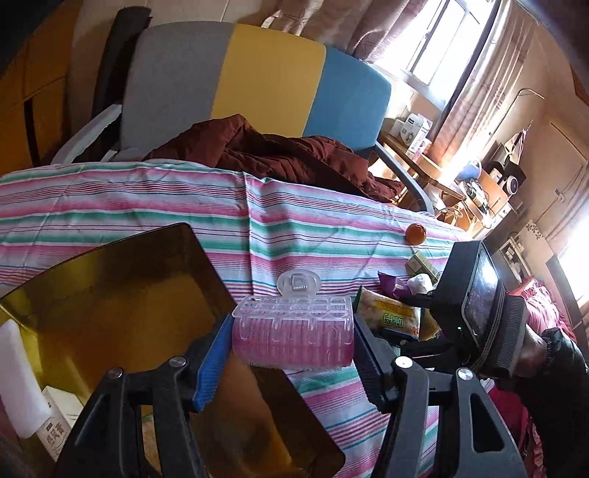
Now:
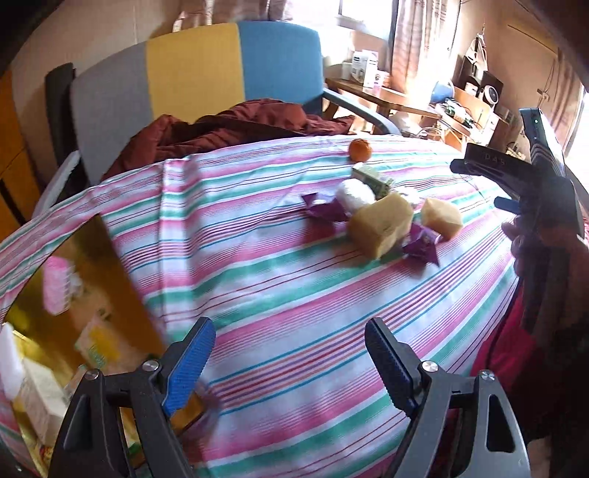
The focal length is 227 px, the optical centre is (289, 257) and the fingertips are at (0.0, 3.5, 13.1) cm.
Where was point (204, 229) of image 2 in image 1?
[298, 283]
